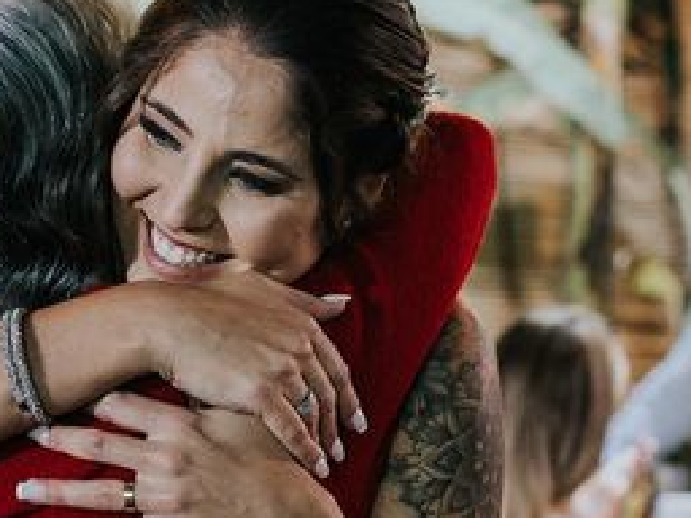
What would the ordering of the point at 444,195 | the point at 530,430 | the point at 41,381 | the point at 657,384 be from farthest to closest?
1. the point at 657,384
2. the point at 530,430
3. the point at 444,195
4. the point at 41,381

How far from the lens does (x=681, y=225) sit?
647 centimetres

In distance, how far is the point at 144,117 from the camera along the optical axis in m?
1.45

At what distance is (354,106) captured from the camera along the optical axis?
4.85 feet

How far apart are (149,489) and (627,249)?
5173 millimetres

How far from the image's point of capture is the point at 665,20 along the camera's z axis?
6.50 metres

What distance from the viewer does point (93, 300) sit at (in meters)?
1.40

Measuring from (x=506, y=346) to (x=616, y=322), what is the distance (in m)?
2.85

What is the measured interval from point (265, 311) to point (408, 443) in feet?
0.77

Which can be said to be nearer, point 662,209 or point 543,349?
point 543,349

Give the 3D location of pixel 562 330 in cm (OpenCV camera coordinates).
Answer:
(40, 13, 353)

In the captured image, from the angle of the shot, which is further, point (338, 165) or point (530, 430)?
point (530, 430)

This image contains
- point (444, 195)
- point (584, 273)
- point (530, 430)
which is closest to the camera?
point (444, 195)

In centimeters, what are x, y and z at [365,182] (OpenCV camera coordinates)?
(2, -6, 155)

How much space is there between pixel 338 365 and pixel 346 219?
17cm

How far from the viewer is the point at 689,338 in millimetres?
4909

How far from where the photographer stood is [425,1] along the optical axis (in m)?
5.57

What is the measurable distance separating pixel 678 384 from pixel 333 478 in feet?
11.4

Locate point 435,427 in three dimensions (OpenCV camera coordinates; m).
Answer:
(0.08, 0.14, 1.58)

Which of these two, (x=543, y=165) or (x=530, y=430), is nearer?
(x=530, y=430)

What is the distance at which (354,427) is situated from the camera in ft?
4.82

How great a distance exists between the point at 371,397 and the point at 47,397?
29cm

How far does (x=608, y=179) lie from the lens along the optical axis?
6.28m
